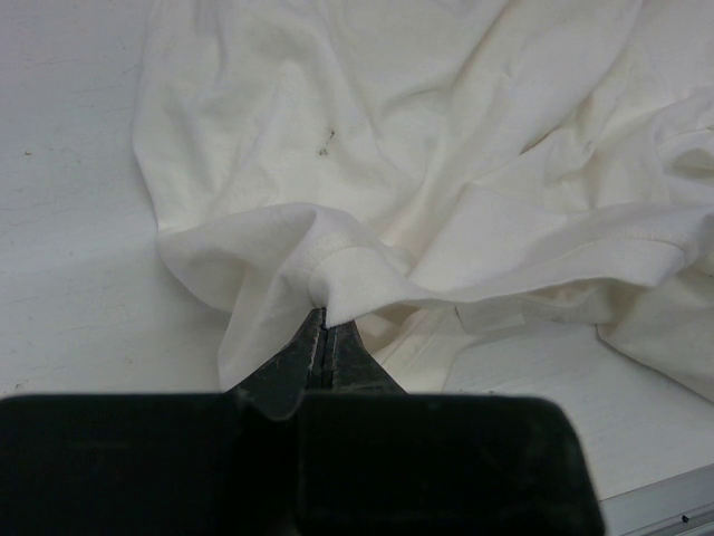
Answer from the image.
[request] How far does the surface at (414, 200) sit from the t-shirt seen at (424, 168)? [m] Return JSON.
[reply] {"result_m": 0.021}
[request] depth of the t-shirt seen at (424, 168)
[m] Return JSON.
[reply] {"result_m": 0.254}
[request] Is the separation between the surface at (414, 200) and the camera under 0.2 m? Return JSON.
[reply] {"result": false}
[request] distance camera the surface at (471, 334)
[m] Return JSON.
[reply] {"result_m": 0.237}
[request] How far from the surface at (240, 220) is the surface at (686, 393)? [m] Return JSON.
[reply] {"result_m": 0.270}
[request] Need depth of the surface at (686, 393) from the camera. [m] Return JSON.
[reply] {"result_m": 0.253}
